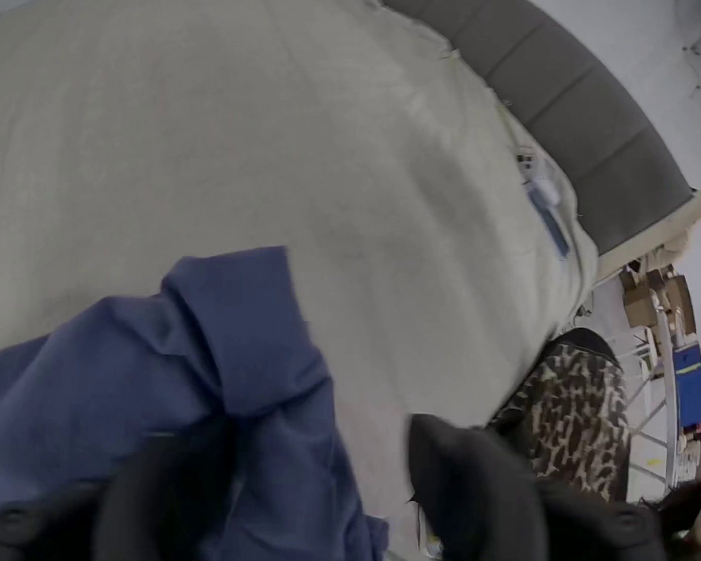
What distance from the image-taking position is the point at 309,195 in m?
0.216

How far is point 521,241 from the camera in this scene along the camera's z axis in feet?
1.191

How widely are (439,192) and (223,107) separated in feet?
0.765

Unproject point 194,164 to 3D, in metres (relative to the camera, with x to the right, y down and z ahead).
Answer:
(-0.111, -0.086, 0.178)

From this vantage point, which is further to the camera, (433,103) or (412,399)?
(433,103)

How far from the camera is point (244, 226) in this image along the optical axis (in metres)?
0.182

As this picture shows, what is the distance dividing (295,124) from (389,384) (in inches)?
9.26

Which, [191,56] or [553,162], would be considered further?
[553,162]

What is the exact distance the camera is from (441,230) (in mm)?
280

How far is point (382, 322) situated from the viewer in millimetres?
210

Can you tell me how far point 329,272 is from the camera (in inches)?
7.93

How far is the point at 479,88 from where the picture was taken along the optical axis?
525mm

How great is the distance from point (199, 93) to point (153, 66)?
0.244 ft

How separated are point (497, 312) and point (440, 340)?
0.098 metres

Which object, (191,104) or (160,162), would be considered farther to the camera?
(191,104)

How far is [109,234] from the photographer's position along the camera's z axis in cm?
13.4

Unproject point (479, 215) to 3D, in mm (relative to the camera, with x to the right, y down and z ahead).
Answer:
(157, -79, 327)

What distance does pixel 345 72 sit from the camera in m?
0.318

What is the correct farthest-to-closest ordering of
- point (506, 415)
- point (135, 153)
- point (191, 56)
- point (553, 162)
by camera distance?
point (553, 162) > point (506, 415) > point (191, 56) > point (135, 153)

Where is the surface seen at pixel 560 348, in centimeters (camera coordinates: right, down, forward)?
(25.6, 7.9, 28.6)

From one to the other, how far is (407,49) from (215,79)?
0.447 metres

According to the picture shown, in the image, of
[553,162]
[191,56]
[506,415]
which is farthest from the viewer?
[553,162]

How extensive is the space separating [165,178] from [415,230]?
8.27 inches
